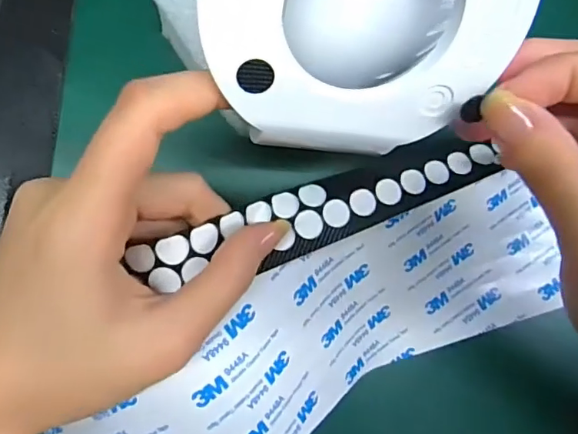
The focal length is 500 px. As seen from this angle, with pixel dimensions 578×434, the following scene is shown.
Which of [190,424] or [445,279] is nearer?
[190,424]

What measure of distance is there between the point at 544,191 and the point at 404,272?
10.0 cm

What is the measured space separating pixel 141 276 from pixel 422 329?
0.136 m

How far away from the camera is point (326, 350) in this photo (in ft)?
0.683

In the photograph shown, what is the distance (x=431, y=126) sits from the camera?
0.152 m

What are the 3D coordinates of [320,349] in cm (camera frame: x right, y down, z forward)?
(1.3, 5.5, 20.6)

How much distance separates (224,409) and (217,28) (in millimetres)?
126

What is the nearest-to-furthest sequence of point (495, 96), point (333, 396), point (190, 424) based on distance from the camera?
point (495, 96) < point (190, 424) < point (333, 396)

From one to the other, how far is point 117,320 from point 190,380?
0.047 meters

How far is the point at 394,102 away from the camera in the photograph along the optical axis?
0.484ft

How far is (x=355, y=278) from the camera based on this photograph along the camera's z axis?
0.211 metres

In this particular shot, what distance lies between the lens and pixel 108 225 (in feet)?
0.423

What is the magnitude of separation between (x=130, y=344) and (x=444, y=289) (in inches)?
6.00

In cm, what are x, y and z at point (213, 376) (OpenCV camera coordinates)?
(-2.6, 5.5, 17.3)

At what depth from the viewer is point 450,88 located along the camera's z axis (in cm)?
14.3

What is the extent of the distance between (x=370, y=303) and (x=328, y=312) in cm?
2.4

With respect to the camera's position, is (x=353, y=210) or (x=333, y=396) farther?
(x=333, y=396)

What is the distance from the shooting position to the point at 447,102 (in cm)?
14.7

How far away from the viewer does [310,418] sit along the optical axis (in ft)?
0.665

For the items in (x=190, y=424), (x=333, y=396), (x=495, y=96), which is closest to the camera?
(x=495, y=96)

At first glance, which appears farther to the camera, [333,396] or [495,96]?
[333,396]

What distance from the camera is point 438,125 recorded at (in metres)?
0.152

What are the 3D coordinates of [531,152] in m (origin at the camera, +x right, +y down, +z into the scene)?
(0.064, -0.017, 0.131)
